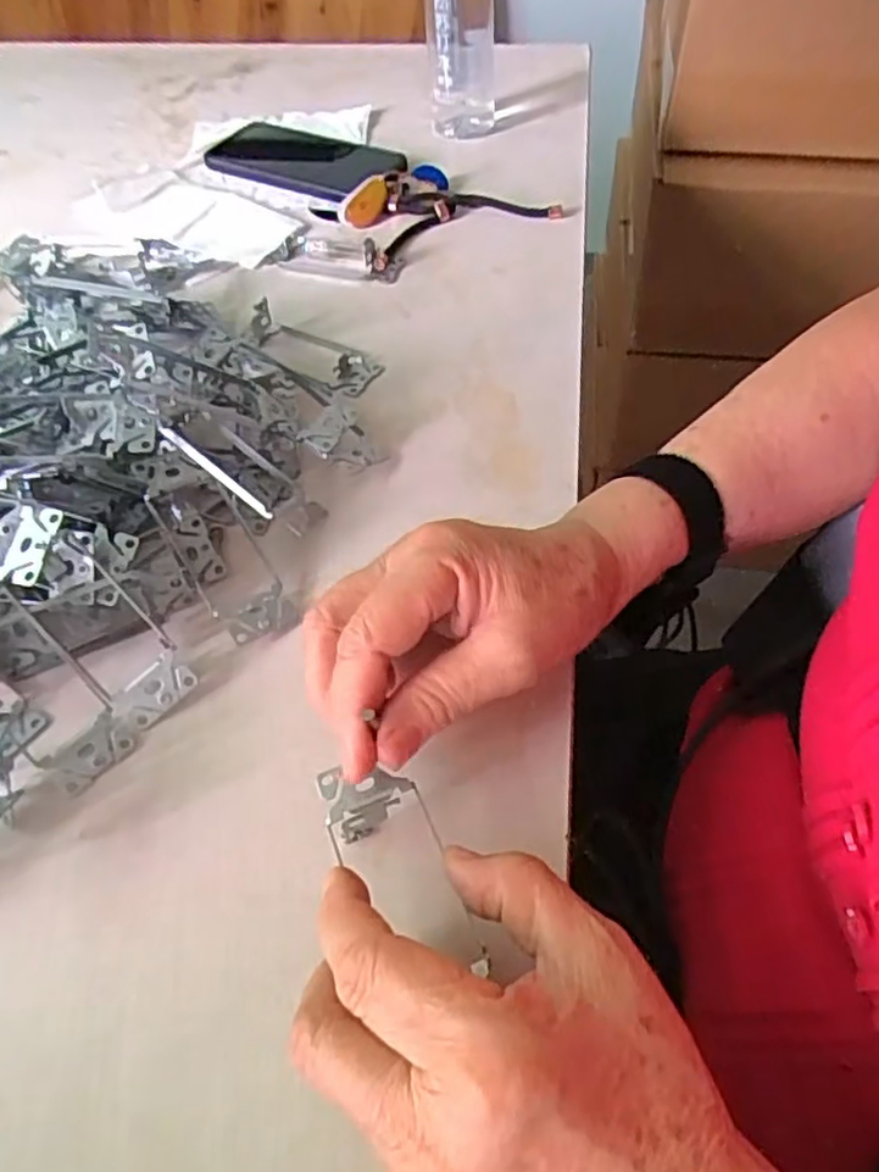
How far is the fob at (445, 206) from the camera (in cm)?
59.0
